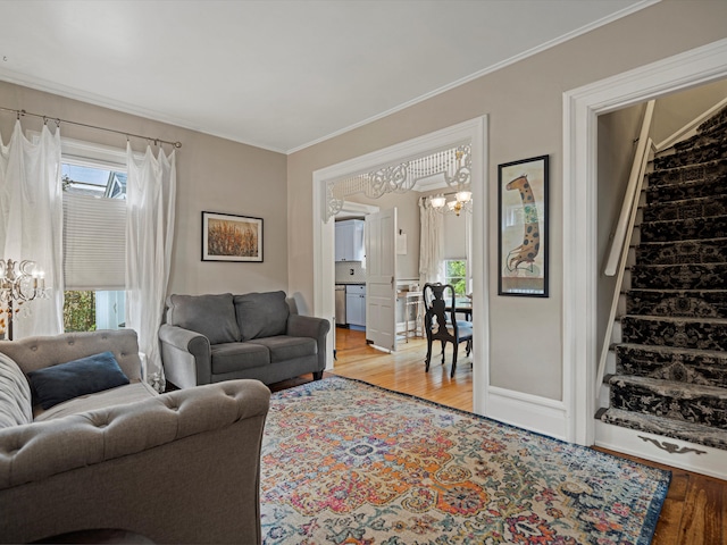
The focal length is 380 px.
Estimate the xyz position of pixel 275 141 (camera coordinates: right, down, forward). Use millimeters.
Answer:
(-1064, -1586, 4621)

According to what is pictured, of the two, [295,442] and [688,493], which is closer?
[688,493]

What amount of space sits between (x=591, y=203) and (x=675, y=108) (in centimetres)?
278

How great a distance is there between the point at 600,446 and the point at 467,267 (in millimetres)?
4504

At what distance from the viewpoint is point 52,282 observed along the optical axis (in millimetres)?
3160

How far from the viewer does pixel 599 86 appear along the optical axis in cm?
245

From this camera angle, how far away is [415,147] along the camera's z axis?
11.6ft

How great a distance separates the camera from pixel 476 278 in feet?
10.00

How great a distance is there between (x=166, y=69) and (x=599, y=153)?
10.7 ft

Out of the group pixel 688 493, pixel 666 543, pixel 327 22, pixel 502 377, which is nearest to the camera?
pixel 666 543

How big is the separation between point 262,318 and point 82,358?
182 centimetres

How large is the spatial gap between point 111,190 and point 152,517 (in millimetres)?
3604

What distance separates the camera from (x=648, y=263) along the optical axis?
3332 mm

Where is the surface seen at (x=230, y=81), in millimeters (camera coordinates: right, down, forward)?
(-1101, -1579, 3154)

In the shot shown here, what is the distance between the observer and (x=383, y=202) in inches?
263

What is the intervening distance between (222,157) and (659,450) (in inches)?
183

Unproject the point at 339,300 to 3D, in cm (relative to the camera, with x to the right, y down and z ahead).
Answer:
(-52, 60, 820)

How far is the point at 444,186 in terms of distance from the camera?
22.5 ft

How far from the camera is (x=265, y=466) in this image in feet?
7.37

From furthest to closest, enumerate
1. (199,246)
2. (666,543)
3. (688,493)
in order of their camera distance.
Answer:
1. (199,246)
2. (688,493)
3. (666,543)

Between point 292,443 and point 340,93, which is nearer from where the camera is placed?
point 292,443

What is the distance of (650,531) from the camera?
166 cm

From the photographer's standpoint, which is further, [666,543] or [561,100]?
[561,100]
